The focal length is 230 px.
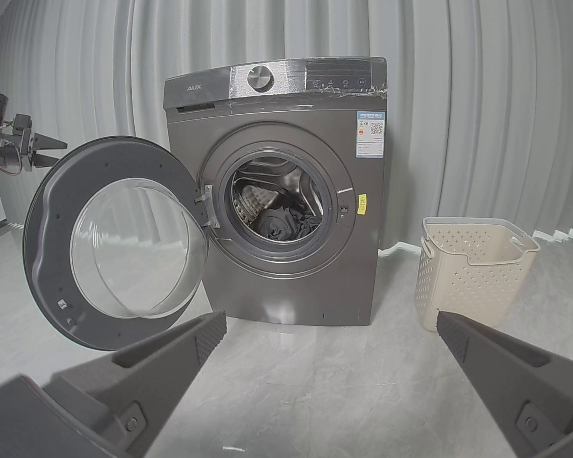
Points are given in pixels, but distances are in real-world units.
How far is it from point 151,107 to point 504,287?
71.22 inches

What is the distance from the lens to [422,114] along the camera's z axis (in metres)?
0.871

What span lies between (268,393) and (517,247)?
3.133ft

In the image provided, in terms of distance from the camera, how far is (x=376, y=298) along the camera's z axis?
0.888 m

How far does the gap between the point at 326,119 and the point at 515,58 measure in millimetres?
1204

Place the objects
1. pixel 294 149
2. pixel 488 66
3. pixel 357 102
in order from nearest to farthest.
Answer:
pixel 357 102
pixel 294 149
pixel 488 66

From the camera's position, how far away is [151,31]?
886 millimetres

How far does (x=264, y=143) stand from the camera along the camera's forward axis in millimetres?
549

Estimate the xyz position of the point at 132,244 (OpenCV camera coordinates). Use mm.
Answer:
(-1098, 134, 1492)

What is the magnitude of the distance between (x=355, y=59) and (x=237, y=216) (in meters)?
0.556

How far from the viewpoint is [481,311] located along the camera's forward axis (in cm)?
57.6

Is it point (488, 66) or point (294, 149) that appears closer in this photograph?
point (294, 149)

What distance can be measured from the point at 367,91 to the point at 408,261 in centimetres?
93.0

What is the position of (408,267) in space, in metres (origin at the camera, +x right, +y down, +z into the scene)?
(0.601, 0.205, 1.034)

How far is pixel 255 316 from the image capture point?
833 mm

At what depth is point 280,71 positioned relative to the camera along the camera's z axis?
0.453 m

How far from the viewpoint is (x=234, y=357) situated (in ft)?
2.371

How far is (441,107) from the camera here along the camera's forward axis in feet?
2.660

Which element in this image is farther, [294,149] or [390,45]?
[390,45]

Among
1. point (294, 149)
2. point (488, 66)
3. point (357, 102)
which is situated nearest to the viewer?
point (357, 102)

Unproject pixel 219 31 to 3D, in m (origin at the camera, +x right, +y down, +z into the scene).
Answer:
(-0.369, -0.932, 0.847)

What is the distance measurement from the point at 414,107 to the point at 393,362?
1.086 m
